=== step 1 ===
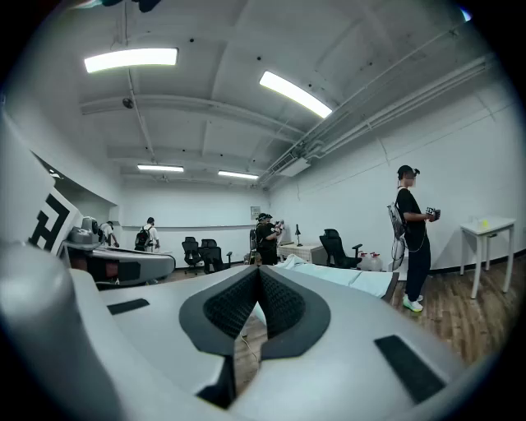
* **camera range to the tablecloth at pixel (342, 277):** 2.5 feet
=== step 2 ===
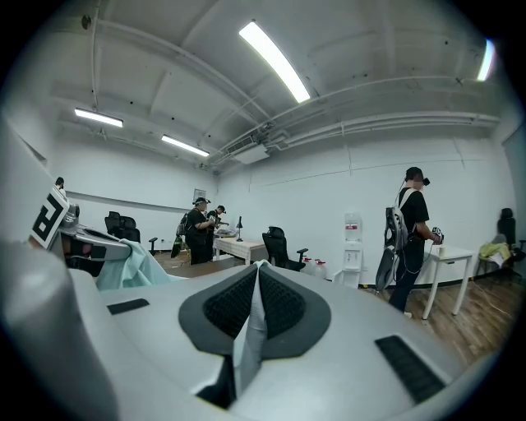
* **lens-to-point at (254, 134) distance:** 8.8 feet
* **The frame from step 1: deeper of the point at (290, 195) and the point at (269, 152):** the point at (290, 195)
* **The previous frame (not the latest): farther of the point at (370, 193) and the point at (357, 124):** the point at (370, 193)
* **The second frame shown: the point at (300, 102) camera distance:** 5.0 feet
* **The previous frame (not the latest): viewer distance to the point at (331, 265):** 6.4 feet
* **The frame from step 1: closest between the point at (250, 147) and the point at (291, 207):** the point at (250, 147)
